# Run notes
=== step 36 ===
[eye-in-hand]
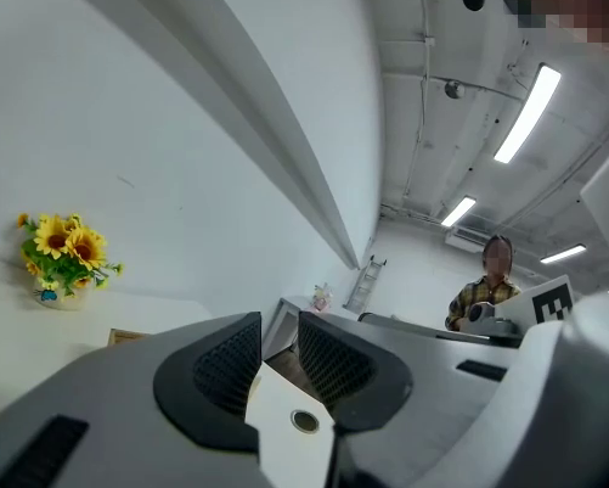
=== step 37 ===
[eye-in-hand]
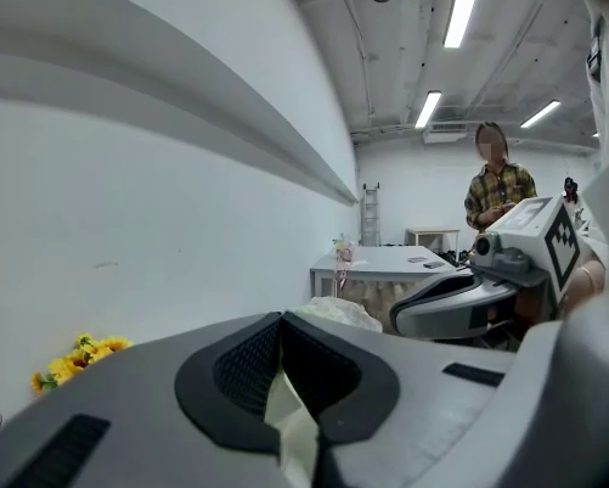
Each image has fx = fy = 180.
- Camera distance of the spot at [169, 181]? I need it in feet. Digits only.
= 1.1
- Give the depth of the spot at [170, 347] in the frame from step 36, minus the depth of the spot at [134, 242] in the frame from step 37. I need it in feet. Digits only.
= -0.7
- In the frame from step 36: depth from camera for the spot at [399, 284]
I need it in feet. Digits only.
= 14.2
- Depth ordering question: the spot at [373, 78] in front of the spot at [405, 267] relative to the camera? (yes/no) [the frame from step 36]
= yes
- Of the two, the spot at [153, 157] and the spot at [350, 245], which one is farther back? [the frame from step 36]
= spot at [350, 245]
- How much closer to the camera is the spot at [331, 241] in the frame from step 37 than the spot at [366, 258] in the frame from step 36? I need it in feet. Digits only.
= 9.0
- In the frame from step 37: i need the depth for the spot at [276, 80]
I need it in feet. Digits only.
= 1.7
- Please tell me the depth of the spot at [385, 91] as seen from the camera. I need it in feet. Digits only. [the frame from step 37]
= 8.3
